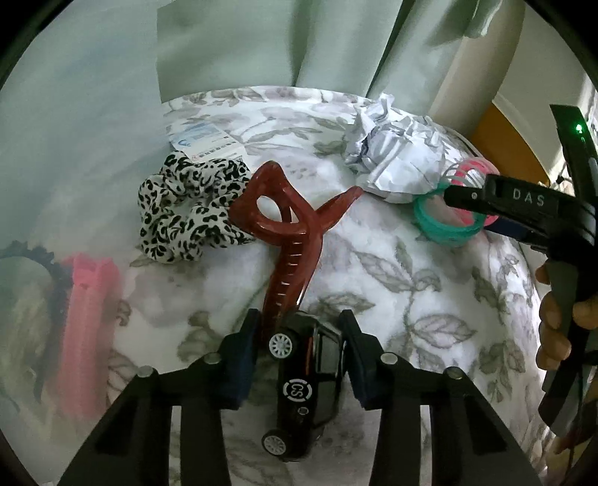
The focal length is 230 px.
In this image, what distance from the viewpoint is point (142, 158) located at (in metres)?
0.141

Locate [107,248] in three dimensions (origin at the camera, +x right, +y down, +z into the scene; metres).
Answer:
(-0.149, -0.006, 0.135)

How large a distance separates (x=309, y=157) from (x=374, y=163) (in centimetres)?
6.5

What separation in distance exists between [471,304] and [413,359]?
0.073 meters

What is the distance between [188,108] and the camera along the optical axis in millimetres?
248

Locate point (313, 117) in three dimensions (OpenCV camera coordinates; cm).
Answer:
(2.0, -17.4, 24.8)

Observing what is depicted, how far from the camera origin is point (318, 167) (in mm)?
195

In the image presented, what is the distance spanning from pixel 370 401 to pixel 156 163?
21.2 cm

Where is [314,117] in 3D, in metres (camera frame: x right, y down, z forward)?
(0.022, -0.173, 0.248)

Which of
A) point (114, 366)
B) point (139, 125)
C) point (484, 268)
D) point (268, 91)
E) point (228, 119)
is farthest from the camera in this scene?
point (268, 91)

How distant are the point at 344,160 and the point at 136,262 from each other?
0.190 meters

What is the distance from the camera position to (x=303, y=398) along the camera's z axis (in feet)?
0.266

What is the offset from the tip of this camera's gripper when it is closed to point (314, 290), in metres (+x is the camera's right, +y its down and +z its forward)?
(0.011, -0.015, 0.006)

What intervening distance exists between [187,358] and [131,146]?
0.504 ft

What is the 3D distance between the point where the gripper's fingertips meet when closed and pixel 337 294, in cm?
2.8

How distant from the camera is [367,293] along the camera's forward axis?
0.138 m

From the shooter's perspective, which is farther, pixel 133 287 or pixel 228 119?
pixel 228 119

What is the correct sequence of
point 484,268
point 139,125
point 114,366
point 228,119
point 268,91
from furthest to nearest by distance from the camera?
1. point 268,91
2. point 228,119
3. point 484,268
4. point 139,125
5. point 114,366

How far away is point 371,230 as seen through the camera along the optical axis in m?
0.164

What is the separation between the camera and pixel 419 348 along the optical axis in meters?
0.121

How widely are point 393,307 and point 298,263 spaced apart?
7.0 cm

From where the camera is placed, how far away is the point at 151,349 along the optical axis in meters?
0.106

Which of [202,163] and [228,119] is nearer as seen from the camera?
[202,163]

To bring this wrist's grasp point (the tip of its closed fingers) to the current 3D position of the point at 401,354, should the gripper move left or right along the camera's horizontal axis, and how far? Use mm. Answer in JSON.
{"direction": "right", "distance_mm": 63}

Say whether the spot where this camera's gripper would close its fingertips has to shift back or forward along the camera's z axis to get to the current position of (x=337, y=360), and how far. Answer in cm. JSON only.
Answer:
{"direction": "back", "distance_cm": 4.2}

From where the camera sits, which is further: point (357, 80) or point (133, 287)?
point (357, 80)

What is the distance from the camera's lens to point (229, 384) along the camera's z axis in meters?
0.067
